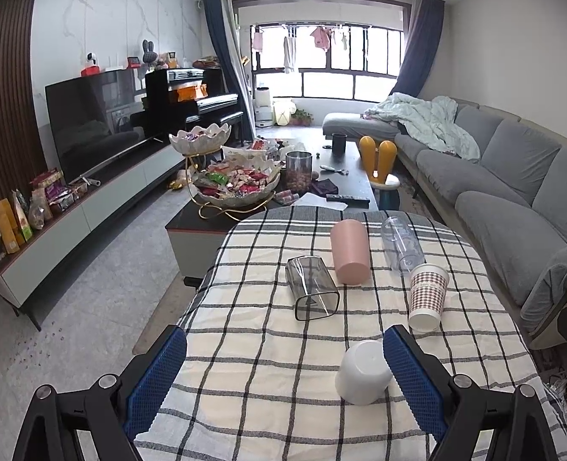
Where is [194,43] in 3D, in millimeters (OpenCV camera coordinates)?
(-1171, -2525, 2677)

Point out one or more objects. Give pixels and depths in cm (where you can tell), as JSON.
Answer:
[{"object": "pink cup", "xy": [349, 251], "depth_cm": 43.0}, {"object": "clear plastic cup", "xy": [401, 244]}, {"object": "checked tablecloth", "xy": [271, 392], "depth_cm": 27.9}, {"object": "checked paper cup", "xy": [426, 297], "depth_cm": 33.8}, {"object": "white cup", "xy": [365, 373], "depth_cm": 23.6}, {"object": "dark clear square cup", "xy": [311, 287]}]

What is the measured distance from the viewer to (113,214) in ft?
4.843

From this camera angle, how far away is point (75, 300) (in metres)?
1.029

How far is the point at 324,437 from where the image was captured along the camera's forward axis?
0.738ft

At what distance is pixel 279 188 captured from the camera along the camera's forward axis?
989 millimetres

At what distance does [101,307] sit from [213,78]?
3159 millimetres

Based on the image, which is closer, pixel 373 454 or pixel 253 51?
pixel 373 454

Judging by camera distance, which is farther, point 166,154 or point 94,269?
point 166,154

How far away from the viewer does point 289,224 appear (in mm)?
611

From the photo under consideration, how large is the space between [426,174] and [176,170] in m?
2.064

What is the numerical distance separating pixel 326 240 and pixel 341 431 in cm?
38.8

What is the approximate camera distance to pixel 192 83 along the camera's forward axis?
2535 millimetres

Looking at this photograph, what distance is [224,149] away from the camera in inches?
36.60

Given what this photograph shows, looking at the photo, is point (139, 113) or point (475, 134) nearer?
point (475, 134)

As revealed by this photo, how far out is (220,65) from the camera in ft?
9.707

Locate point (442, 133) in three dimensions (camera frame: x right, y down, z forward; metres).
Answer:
(1.338, -0.859, 1.809)

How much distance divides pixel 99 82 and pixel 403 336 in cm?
223.3
